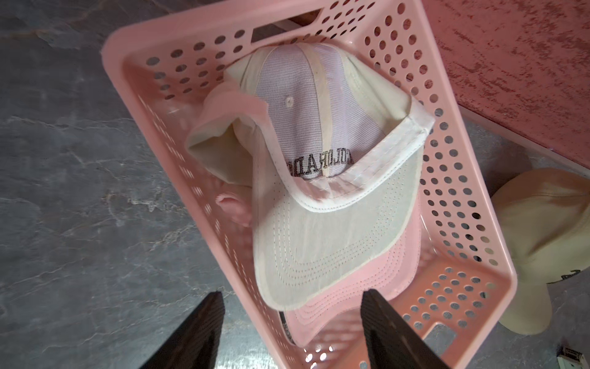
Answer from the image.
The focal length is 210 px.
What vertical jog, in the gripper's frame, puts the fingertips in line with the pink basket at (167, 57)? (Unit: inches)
3.8 inches up
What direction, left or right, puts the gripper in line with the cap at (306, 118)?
right
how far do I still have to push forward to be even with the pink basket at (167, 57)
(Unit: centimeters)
about 8.7 centimeters
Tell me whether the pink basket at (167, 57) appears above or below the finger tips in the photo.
above
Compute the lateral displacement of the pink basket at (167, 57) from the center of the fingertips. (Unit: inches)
3.1 inches to the left
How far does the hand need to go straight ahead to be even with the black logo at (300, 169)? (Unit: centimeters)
about 9.7 centimeters
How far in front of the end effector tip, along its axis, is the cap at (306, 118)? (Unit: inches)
about 4.5 inches
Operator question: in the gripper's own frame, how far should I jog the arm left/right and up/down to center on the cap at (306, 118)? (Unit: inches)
0.4 inches to the right; 2.2 inches up
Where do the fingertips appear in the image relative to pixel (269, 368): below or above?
above
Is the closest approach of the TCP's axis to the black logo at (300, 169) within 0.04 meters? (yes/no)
yes
